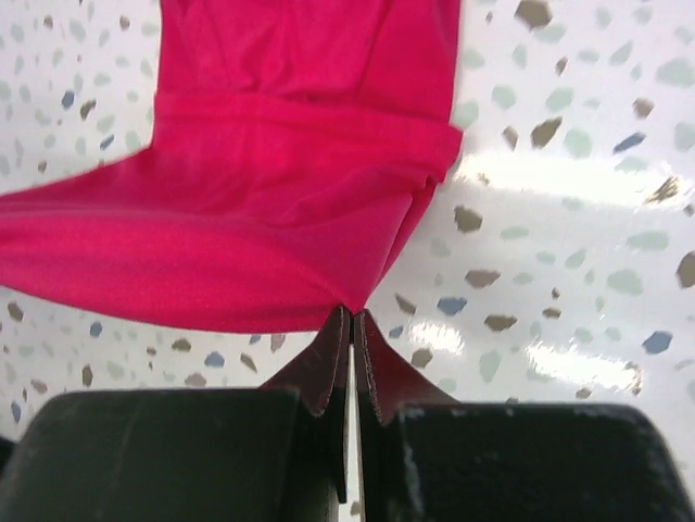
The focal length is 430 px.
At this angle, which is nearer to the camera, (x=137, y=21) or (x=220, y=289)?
(x=220, y=289)

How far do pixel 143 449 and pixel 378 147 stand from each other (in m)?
0.256

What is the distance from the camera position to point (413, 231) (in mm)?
283

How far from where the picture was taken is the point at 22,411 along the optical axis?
404mm

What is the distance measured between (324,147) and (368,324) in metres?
0.181

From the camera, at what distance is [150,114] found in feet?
1.093

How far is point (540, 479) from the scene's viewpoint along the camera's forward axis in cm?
3.0

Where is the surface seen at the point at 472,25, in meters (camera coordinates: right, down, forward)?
(0.072, -0.149, 0.261)

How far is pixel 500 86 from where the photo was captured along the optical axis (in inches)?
10.25

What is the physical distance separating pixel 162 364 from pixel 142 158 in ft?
0.545

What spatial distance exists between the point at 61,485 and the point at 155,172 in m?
0.311

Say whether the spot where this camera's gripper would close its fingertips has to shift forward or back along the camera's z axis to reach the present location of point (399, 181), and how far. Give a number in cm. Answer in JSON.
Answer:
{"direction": "forward", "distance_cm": 11.0}

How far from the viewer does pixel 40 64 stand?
0.359 m

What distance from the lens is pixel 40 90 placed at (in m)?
0.362

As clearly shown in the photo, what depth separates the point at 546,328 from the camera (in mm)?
266

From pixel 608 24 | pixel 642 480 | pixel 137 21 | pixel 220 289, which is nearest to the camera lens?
pixel 642 480

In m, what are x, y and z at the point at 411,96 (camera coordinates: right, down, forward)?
(0.034, -0.106, 0.264)

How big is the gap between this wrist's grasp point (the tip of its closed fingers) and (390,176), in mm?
134

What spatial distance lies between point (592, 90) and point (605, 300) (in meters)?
0.124

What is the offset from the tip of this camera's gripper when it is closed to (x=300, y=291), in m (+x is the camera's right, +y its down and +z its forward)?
(-0.018, -0.009, 0.001)

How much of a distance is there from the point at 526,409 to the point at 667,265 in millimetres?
269

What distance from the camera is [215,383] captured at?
13.37 inches

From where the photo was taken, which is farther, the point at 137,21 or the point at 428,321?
the point at 137,21

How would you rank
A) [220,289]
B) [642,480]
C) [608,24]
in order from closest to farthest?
[642,480], [220,289], [608,24]

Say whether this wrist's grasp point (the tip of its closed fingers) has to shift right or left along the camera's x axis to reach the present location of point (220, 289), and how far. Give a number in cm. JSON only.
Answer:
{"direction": "left", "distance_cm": 4.9}

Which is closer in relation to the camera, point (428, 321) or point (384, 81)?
point (384, 81)

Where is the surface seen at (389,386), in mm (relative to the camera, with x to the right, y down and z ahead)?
(6, 22, 80)
